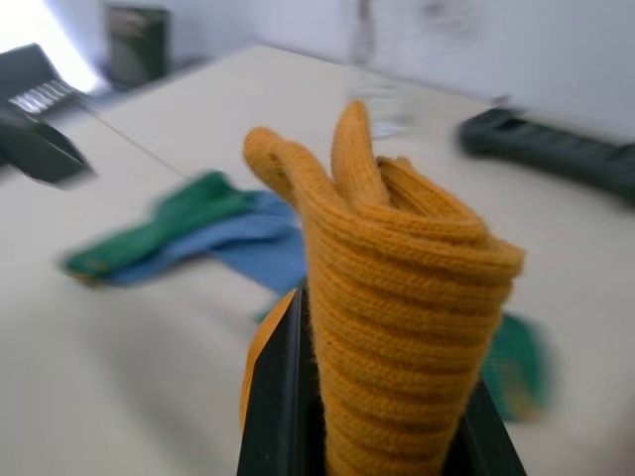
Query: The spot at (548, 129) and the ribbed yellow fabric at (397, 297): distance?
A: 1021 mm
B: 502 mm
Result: B: 502 mm
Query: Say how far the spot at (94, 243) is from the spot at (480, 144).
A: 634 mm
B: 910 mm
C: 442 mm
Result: C: 442 mm
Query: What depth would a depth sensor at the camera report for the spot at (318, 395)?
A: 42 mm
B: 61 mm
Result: B: 61 mm
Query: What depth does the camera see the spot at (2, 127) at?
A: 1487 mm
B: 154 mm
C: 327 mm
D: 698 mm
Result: B: 154 mm
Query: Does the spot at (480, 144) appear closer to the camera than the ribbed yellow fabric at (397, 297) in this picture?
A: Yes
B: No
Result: B: No
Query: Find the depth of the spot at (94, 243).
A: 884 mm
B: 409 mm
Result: B: 409 mm
